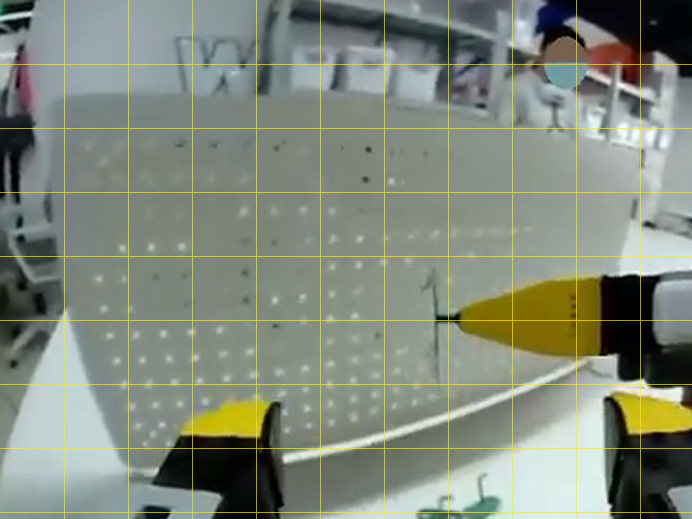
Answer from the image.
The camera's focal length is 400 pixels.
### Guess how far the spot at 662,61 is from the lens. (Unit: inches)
131.4

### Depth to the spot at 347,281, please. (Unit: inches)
14.6

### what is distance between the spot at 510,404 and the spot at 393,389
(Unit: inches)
7.8

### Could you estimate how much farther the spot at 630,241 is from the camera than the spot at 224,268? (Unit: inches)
41.0

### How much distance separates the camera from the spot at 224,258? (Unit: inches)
12.8

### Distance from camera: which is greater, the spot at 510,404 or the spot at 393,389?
spot at 510,404

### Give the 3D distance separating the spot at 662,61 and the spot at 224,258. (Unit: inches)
214.8

